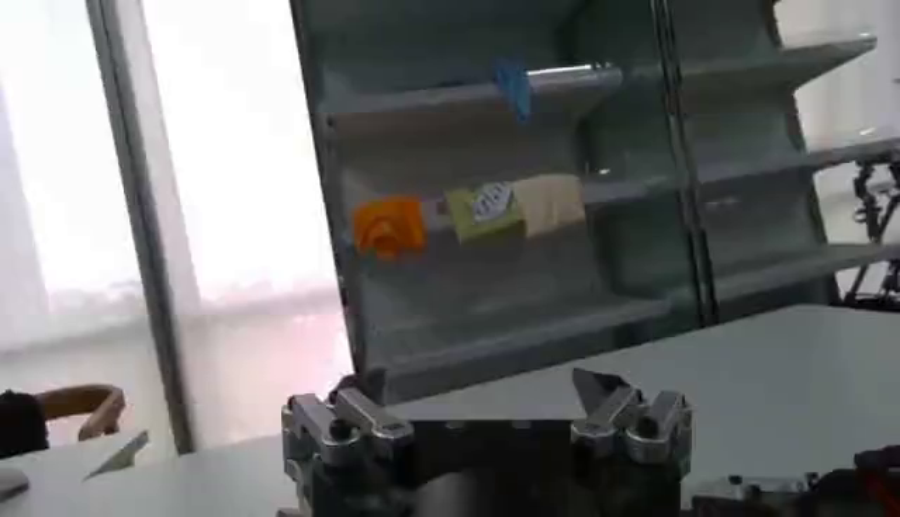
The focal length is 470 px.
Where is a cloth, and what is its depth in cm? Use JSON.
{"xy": [549, 194], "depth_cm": 129.5}
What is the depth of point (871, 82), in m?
2.061
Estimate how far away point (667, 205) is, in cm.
133.4
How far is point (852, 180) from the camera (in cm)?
187.3
